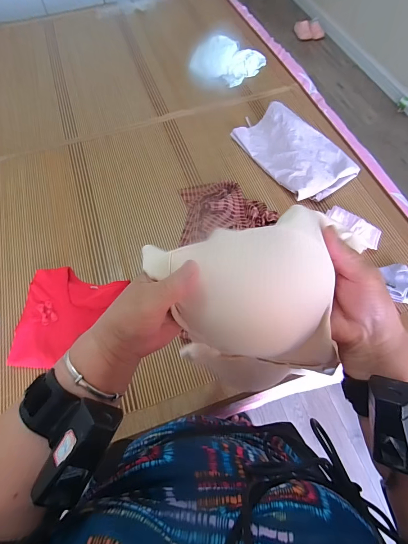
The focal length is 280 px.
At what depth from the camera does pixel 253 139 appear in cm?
86.4

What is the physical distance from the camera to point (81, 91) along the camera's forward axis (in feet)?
3.35

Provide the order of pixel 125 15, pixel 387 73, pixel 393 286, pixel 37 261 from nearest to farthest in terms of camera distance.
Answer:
pixel 393 286
pixel 37 261
pixel 125 15
pixel 387 73

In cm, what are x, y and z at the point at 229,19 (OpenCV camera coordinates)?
(11.3, -111.0, 121.3)

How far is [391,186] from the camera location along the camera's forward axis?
0.81 meters

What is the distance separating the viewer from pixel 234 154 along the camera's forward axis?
847 millimetres

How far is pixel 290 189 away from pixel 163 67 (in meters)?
0.81

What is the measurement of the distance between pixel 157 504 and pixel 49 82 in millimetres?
1357

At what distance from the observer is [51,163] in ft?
2.82

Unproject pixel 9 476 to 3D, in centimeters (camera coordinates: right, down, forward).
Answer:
(-13.9, 14.6, 19.7)

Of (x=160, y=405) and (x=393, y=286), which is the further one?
(x=393, y=286)

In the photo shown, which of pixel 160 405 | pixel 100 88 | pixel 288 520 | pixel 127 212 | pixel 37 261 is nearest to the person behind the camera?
pixel 288 520

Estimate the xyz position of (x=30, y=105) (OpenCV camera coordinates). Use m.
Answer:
(-0.636, -0.612, 1.012)

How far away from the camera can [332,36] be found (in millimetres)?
2016

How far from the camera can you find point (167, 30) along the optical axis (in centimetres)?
123.9

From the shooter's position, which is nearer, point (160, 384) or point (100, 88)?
point (160, 384)

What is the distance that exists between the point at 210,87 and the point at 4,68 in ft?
2.78

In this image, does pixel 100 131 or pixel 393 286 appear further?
pixel 100 131

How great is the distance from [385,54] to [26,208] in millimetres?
2291

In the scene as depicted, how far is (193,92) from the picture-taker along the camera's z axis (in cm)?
102.0

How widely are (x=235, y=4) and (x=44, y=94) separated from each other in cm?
94.1

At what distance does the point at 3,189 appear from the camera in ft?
2.74

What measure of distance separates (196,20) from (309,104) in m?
0.75
